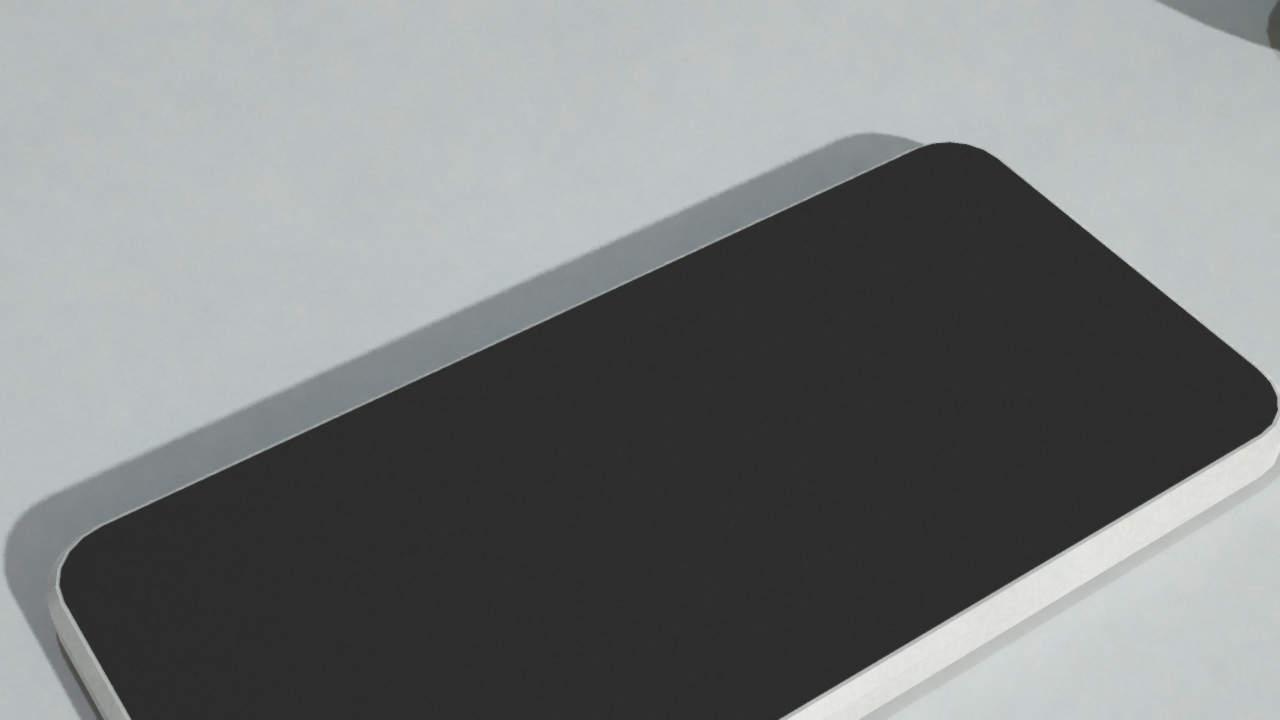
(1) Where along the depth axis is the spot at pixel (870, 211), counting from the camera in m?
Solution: 0.275
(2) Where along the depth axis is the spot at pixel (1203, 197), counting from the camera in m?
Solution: 0.289
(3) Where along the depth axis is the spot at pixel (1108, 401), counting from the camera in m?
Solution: 0.249
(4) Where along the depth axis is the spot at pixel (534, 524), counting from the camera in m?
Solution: 0.234
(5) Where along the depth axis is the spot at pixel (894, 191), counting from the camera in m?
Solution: 0.278
